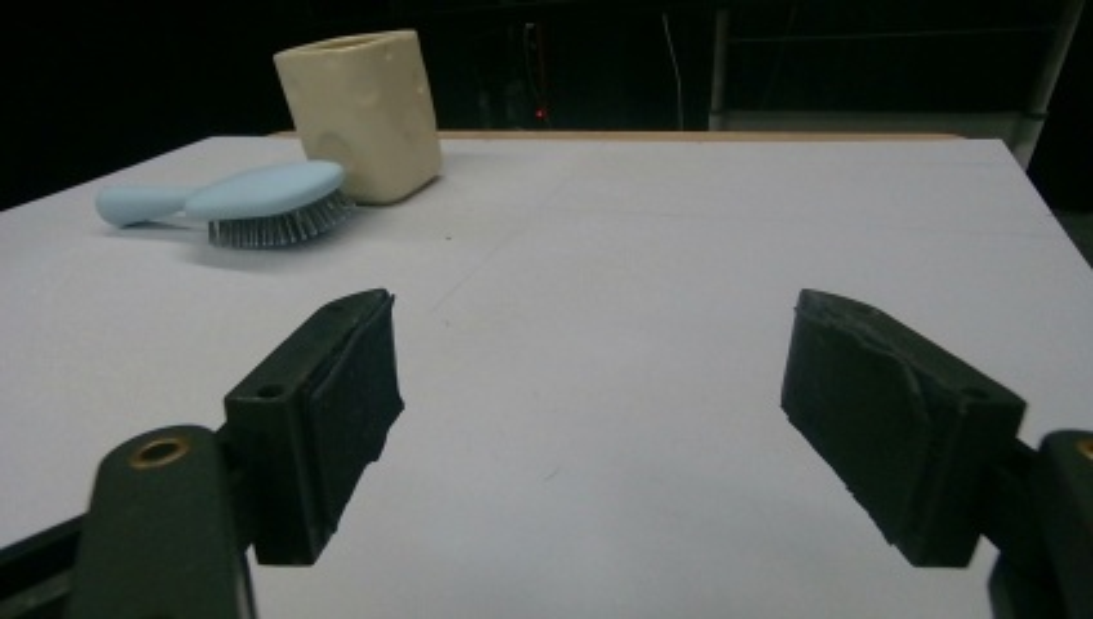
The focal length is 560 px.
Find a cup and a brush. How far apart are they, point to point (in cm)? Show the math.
Cup: at (354, 81), depth: about 36.1 cm
Brush: at (274, 205), depth: about 33.2 cm
Difference across the image: about 9.4 cm
Depth difference = 36.1 - 33.2 = 2.9 cm
Distance = sqrt(difference across the image^2 + depth difference^2) = sqrt(9.4^2 + 2.9^2) = 9.8 cm
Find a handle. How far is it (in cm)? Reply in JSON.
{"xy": [127, 205], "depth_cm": 41.2}
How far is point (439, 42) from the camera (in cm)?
178.5
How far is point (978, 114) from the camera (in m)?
1.347
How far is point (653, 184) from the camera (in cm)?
39.1
